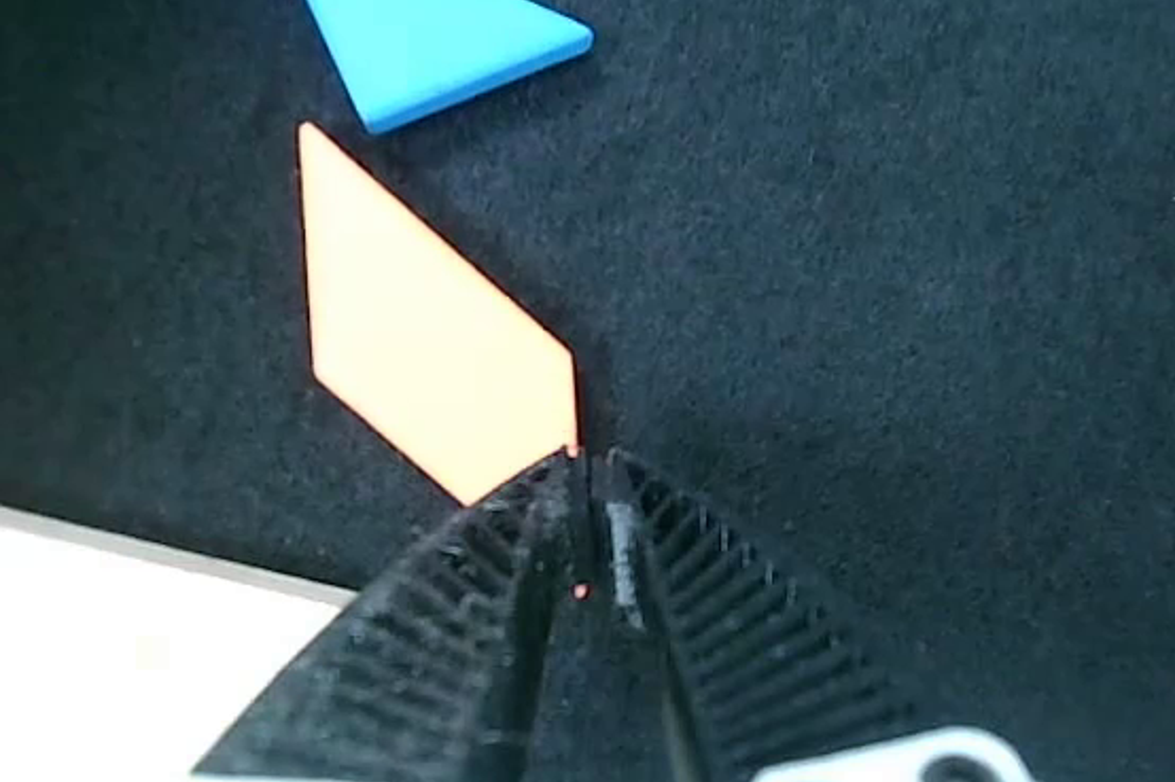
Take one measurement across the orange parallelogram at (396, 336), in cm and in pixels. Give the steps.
Actual size: about 2.7 cm
Edge pixels: (342, 399), (465, 259)
Size in the image = sqrt((465 - 342)^2 + (399 - 259)^2) = 186 px
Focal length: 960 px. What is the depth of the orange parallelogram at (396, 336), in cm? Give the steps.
Distance = focal length * actual size / size in the image = 960 * 2.7 / 186 = 13.9 cm
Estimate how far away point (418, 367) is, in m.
0.139
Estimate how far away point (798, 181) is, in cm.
14.9
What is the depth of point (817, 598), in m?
0.101
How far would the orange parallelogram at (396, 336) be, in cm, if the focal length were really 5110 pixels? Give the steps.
Distance = focal length * actual size / size in the image = 5110 * 2.7 / 186 = 74.2 cm
